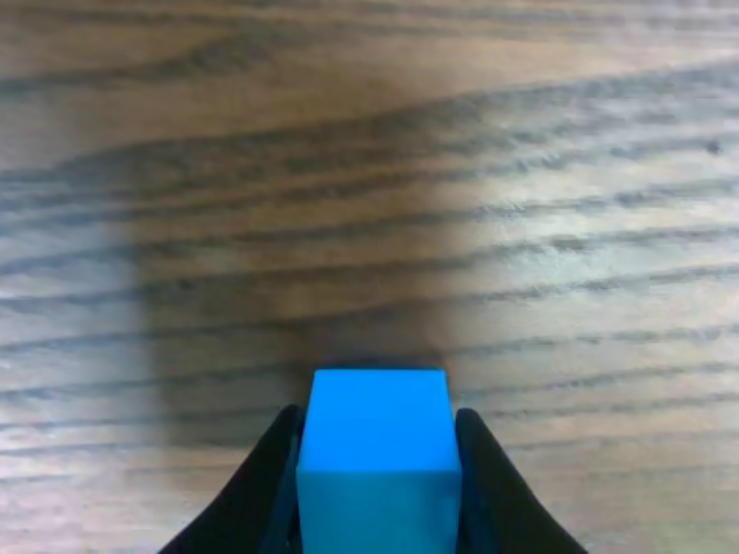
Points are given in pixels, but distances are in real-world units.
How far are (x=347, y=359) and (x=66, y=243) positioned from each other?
0.174 feet

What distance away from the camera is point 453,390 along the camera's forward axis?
100 millimetres

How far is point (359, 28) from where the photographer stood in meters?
0.074

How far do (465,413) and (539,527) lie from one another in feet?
0.122

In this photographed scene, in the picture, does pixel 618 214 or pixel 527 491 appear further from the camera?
pixel 618 214

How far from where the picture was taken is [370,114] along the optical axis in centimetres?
7.8

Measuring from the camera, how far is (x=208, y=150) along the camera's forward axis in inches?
3.17

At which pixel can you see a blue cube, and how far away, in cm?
(379, 453), 7.6 cm

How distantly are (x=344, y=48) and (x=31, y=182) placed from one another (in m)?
0.055

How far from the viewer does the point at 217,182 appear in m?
0.083

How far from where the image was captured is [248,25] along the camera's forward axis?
73 mm

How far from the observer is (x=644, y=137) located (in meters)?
0.080

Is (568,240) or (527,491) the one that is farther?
(568,240)

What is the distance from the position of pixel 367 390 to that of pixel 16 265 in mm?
65

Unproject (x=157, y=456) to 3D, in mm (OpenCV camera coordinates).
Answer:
(-45, 38, 106)

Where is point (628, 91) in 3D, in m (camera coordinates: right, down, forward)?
(0.040, -0.029, 0.077)

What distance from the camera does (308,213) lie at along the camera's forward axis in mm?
85
